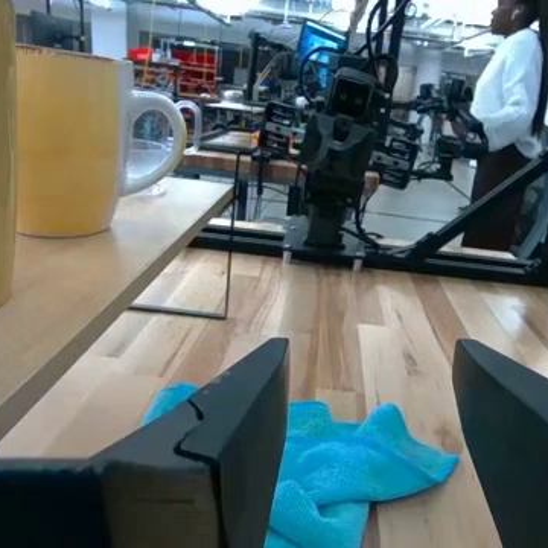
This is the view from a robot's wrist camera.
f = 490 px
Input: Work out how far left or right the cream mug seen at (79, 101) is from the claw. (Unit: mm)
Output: 147 mm to the left
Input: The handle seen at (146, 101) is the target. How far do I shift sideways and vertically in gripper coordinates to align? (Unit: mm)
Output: 126 mm to the left, then 54 mm up
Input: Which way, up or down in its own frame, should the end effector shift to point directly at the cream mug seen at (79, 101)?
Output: up
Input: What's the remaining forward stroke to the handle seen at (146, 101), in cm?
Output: ~22.2 cm
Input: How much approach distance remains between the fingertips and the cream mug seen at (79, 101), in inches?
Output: ~7.1 in
